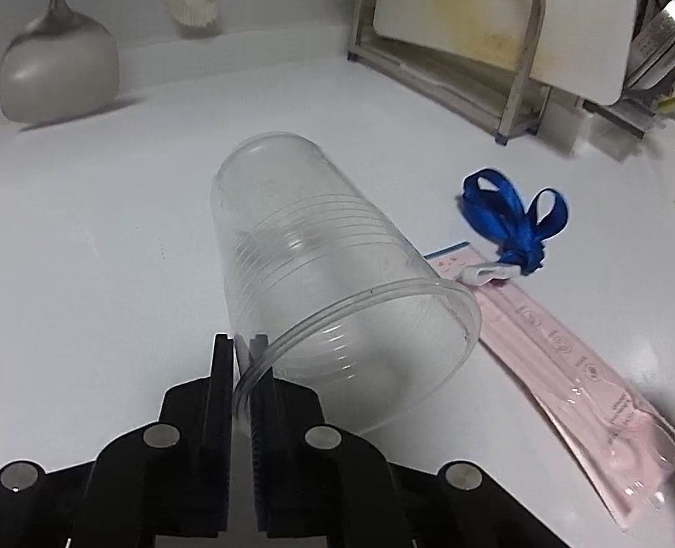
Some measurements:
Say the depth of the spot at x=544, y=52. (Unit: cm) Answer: 32.8 cm
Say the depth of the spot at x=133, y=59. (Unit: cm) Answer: 33.8 cm
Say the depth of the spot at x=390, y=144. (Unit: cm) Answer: 35.1 cm
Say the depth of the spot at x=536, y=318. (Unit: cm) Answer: 23.6 cm
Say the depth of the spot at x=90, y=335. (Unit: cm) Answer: 17.7 cm
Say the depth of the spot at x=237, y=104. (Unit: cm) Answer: 36.1 cm
